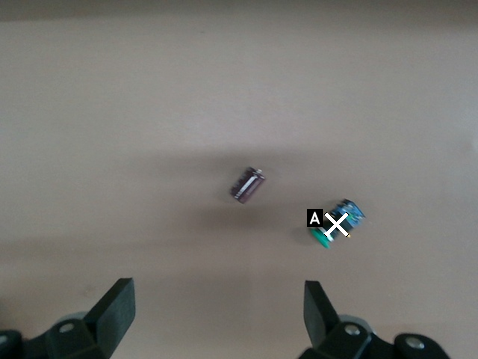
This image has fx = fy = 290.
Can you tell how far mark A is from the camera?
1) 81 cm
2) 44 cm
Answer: 2) 44 cm
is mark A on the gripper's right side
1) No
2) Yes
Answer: 2) Yes
